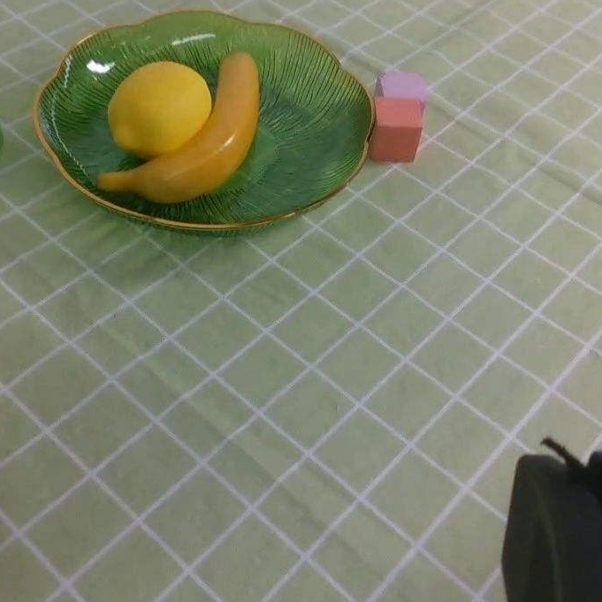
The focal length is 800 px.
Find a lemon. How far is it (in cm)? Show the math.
Location: (158, 111)
Endpoints: (115, 143), (198, 74)
Span in the image = √((198 − 115)² + (143 − 74)²) = 108 px
Actual span ≈ 7.9 cm
Distance = focal length × actual span ÷ span in the image = 800 × 7.9 ÷ 108 = 58.5 cm
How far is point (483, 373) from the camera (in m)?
0.536
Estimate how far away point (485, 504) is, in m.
0.475
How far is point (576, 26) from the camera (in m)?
0.818
